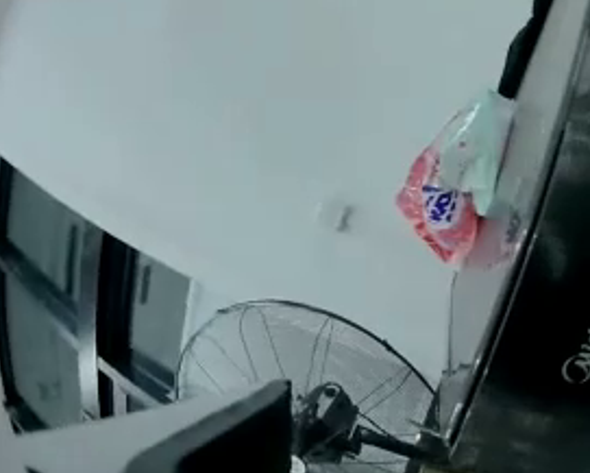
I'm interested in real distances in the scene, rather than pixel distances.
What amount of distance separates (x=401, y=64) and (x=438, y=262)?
25.80 inches

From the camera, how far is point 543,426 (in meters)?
0.151

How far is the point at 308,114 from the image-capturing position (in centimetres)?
108.8

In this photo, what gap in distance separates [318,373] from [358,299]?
285 millimetres

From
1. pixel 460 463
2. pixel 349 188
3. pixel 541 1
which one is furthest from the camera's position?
pixel 349 188

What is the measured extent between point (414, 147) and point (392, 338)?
0.619 m

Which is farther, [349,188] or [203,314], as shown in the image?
[203,314]

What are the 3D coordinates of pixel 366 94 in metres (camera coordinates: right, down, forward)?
(0.205, -0.457, 1.003)

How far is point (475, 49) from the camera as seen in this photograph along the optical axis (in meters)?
0.848

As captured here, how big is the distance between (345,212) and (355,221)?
0.045 m

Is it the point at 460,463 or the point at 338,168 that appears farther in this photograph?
the point at 338,168

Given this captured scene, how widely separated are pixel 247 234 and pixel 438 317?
0.699 meters

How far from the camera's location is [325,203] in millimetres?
1075

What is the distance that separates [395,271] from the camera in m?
0.992

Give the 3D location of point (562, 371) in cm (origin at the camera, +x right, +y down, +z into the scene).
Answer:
(15.3, 8.7, 14.4)

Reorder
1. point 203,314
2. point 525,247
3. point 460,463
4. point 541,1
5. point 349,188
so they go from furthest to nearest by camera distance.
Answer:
1. point 203,314
2. point 349,188
3. point 541,1
4. point 460,463
5. point 525,247

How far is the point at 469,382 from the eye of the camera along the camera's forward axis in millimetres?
178

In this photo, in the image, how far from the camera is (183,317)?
5.793ft

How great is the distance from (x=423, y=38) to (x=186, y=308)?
1.599 metres

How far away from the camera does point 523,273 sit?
0.156m

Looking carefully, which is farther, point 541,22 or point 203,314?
point 203,314

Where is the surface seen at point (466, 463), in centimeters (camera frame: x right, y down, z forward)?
(10.3, 16.0, 17.8)

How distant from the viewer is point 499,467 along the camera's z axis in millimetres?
166
